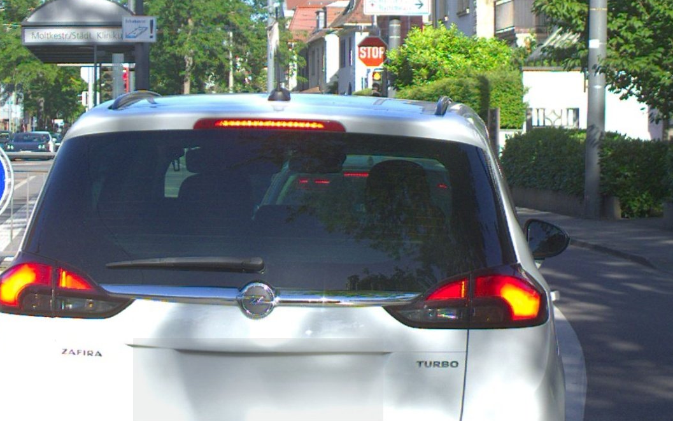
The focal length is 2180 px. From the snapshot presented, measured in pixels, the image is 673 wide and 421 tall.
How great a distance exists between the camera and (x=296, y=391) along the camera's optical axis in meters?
6.30

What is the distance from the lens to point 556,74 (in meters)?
46.0

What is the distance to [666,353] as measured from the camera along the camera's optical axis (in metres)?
15.5

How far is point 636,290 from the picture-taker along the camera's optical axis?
2115 centimetres

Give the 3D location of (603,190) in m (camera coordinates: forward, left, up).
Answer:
(36.39, -4.43, 0.33)

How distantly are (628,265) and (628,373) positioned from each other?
11.2 meters

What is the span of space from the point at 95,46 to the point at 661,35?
29.6ft

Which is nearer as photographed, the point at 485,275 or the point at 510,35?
the point at 485,275

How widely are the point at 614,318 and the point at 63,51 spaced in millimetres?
18759

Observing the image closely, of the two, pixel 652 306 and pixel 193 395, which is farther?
pixel 652 306

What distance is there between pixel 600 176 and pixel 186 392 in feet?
99.7

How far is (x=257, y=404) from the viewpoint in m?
6.42

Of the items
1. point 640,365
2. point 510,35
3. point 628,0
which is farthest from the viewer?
point 510,35

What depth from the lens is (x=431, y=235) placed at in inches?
248

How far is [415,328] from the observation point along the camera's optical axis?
6272 millimetres

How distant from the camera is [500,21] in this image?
6706 centimetres

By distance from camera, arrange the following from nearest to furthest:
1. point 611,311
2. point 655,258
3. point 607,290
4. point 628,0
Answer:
point 611,311
point 607,290
point 655,258
point 628,0

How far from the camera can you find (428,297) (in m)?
6.19

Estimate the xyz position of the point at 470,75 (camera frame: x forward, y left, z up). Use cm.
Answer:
(5707, -349, 350)

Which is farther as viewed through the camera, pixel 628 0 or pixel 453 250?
pixel 628 0

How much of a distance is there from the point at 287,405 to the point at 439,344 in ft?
1.65

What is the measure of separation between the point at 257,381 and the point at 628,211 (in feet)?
94.6

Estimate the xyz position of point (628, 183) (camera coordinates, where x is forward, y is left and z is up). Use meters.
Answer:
(34.67, -4.60, 0.43)
